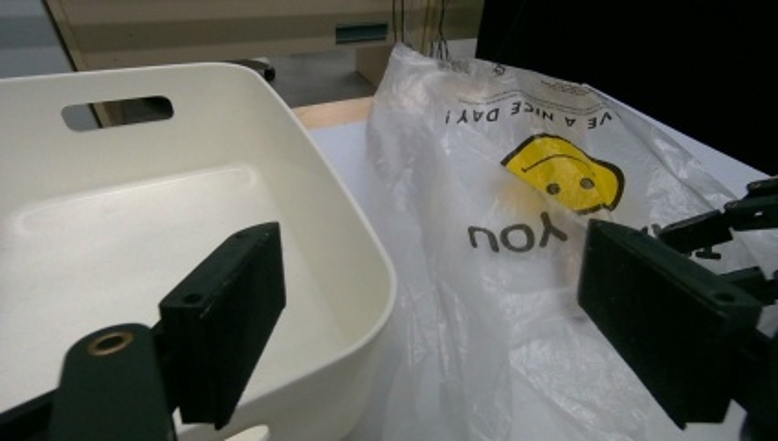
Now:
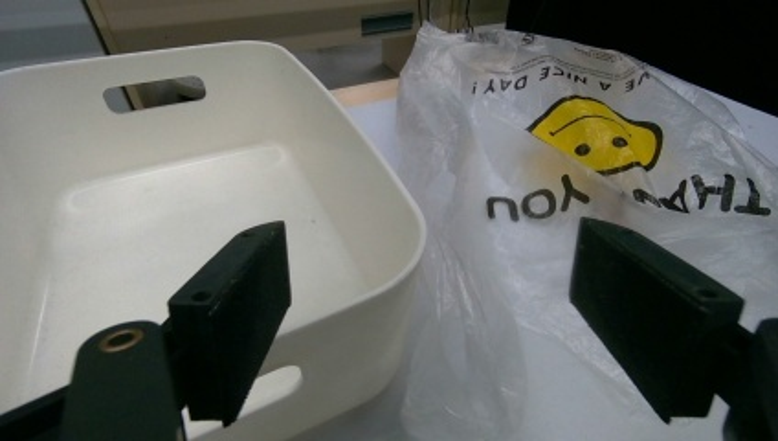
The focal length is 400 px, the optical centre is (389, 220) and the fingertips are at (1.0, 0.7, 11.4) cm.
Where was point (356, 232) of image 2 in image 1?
[328, 266]
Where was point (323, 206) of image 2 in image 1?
[294, 234]
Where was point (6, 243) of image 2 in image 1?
out of view
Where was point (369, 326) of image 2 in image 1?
[341, 382]
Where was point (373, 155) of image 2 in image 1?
[339, 187]
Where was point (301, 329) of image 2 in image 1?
[272, 393]
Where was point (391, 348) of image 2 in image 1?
[360, 395]
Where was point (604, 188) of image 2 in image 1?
[578, 227]
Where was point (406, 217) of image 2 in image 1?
[374, 260]
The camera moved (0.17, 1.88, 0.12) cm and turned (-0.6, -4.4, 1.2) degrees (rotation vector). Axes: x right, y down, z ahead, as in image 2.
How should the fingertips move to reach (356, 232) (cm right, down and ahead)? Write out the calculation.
Same point in image 1: (328, 266)
Lens distortion: small
Corrected for the turn = (328, 266) rotated by (0.6, 4.4, -1.2) degrees = (360, 262)
Disparity in y = 262 − 232 = 30 px
Pixels from centre = 262 − 220 = 42 px
Depth = (focal length × move down − pixels from centre × move ahead) ÷ disparity = (400 × 1.88 − 42 × 0.12) ÷ 30 = (752 − 5.04) ÷ 30 = 746.96 ÷ 30 = 24.9 cm
Right of the camera = (x − centre x) × depth ÷ focal length = (356 − 389) × 24.9 ÷ 400 = -2.1 cm
Down from the camera = (y − centre y) × depth ÷ focal length = (232 − 220) × 24.9 ÷ 400 = 0.7 cm
Offset = (right, down, depth) − fingertips = (-2.1, 0.7, 24.9) − (1.0, 0.7, 11.4) = (-3.1, 0.0, 13.5) cm
Between the fingers? no
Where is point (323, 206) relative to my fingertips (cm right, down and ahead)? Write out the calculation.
Same point in image 1: (294, 234)
Lens distortion: small
Corrected for the turn = (294, 234) rotated by (0.6, 4.4, -1.2) degrees = (326, 231)
Disparity in y = 231 − 206 = 25 px
Pixels from centre = 231 − 220 = 11 px
Depth = (focal length × move down − pixels from centre × move ahead) ÷ disparity = (400 × 1.88 − 11 × 0.12) ÷ 25 = (752 − 1.32) ÷ 25 = 750.68 ÷ 25 = 30.0 cm
Right of the camera = (x − centre x) × depth ÷ focal length = (323 − 389) × 30.0 ÷ 400 = -5.0 cm
Down from the camera = (y − centre y) × depth ÷ focal length = (206 − 220) × 30.0 ÷ 400 = -1.1 cm
Offset = (right, down, depth) − fingertips = (-5.0, -1.1, 30.0) − (1.0, 0.7, 11.4) = (-6.0, -1.8, 18.6) cm
Between the fingers? no
